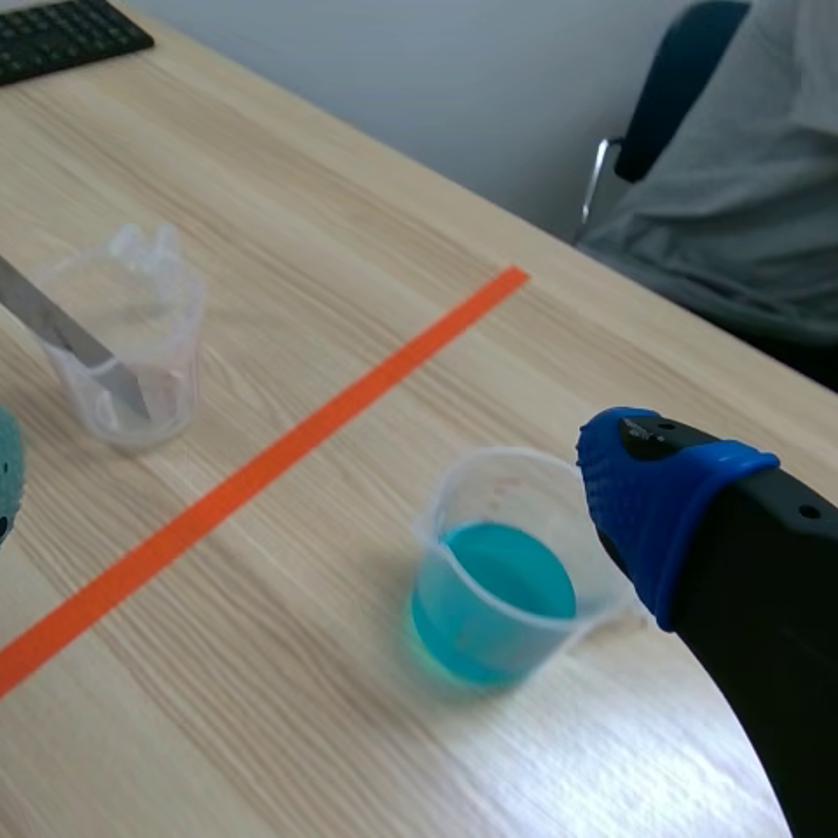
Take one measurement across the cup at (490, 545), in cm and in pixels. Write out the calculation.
Physical size: about 8.8 cm
Edge pixels: (444, 479), (563, 647)
Size in pixels = sqrt((563 - 444)^2 + (647 - 479)^2) = 206 px
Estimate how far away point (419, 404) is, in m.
0.454
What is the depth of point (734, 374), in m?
0.506
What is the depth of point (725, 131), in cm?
71.2
